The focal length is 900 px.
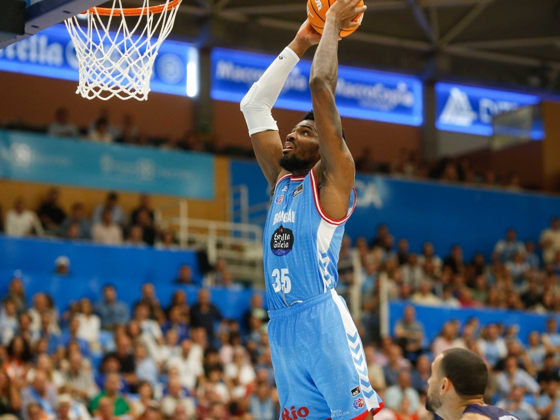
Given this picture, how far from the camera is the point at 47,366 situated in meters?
11.6

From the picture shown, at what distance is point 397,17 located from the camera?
79.1ft

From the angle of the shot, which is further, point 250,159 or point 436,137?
point 436,137

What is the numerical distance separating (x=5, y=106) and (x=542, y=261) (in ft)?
45.0

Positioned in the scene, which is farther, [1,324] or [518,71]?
[518,71]

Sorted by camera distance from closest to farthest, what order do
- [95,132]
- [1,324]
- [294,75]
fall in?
[1,324] < [95,132] < [294,75]

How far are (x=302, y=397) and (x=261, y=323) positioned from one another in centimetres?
1066

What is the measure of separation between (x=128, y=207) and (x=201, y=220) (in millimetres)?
1747

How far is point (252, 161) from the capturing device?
21.0 m

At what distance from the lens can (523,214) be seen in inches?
934

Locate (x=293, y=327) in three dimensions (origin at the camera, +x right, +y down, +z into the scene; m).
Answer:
(0.07, 0.64, 4.86)

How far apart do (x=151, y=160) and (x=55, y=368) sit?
25.2ft

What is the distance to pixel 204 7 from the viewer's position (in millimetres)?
22268

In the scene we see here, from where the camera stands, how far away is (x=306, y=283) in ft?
15.9

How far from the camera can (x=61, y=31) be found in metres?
21.0

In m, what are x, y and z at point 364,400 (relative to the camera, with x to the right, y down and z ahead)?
(0.44, 1.00, 4.71)

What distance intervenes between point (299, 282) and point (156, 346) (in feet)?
29.4

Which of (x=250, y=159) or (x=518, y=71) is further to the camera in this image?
(x=518, y=71)

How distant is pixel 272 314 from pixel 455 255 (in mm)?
17306

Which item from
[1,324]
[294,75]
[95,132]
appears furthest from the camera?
[294,75]

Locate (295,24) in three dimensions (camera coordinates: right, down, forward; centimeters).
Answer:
(40, -484, 2350)

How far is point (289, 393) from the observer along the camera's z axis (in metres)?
4.88

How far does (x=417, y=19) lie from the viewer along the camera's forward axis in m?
24.2
